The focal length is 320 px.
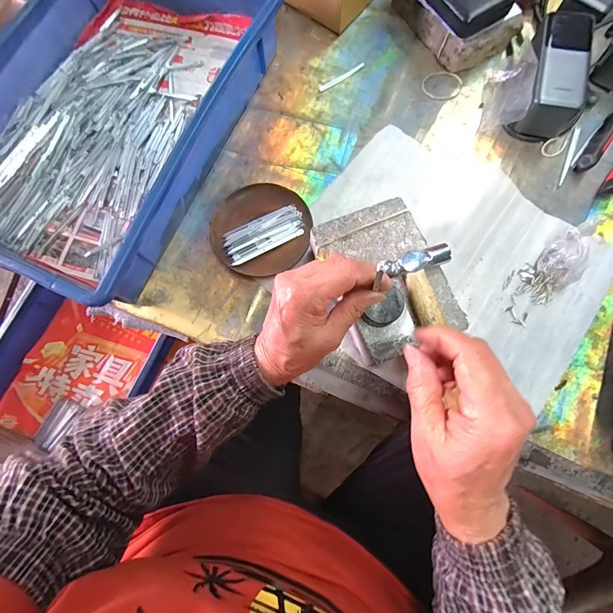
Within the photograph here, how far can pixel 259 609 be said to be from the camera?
8.36 inches

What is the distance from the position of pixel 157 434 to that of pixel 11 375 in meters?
0.582

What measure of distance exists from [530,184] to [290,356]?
37.4 cm

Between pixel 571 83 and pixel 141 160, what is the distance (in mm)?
513

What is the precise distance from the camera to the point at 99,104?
410 mm

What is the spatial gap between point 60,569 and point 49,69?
0.558 metres

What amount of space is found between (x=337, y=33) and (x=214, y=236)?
0.341 metres

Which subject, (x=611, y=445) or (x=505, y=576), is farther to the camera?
(x=611, y=445)

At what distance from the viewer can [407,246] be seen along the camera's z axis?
314mm

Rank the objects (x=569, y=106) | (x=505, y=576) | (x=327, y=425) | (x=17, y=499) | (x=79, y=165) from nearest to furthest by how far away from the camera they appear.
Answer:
(x=505, y=576) → (x=17, y=499) → (x=569, y=106) → (x=79, y=165) → (x=327, y=425)

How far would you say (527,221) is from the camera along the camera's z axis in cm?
37.1

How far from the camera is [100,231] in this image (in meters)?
0.390

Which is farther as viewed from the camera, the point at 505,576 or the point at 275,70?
the point at 275,70

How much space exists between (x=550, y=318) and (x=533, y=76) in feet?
0.927

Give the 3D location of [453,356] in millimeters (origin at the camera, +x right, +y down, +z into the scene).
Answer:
(87, 29, 190)

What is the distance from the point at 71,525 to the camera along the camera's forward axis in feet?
0.742

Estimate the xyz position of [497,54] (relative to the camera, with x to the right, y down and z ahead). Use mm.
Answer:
(254, -335, 425)

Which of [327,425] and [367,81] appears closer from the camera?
[367,81]

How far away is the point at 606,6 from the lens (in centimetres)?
38.2

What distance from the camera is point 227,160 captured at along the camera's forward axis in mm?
411

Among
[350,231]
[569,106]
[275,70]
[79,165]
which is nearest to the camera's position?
[350,231]

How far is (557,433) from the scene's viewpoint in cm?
32.9

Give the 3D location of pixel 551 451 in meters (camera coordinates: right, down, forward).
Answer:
(0.248, 0.147, 0.323)
